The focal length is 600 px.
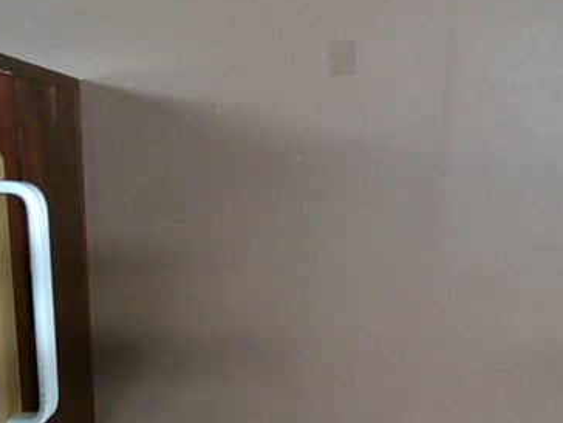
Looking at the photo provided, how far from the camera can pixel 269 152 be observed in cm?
53.1

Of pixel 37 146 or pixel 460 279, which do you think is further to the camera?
pixel 460 279

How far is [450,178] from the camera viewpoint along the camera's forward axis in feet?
1.708

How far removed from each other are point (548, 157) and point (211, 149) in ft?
0.966

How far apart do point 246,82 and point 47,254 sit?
0.221 metres

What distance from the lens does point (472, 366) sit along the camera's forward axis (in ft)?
1.755

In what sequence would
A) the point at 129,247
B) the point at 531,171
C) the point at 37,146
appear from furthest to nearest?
1. the point at 129,247
2. the point at 531,171
3. the point at 37,146

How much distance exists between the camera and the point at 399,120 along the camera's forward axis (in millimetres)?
519

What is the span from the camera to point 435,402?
21.30 inches

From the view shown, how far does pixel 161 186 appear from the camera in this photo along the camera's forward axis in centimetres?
54.2

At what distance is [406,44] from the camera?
0.513 m

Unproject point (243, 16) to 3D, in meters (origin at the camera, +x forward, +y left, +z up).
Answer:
(0.522, 0.031, 0.163)

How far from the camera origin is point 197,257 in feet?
1.791

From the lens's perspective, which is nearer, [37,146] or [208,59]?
[37,146]

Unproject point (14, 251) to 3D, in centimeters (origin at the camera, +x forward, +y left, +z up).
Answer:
(42.7, 18.4, -2.9)

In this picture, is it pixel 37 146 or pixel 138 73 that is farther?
pixel 138 73

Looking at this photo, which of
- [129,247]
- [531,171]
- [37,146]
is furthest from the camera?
[129,247]

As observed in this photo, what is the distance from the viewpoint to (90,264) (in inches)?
21.82

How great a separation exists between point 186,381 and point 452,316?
0.254 metres

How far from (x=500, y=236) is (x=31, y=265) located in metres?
0.383

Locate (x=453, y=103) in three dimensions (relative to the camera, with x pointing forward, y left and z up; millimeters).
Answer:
(514, -149, 93)

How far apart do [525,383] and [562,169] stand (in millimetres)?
199

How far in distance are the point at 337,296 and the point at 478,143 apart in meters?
0.183
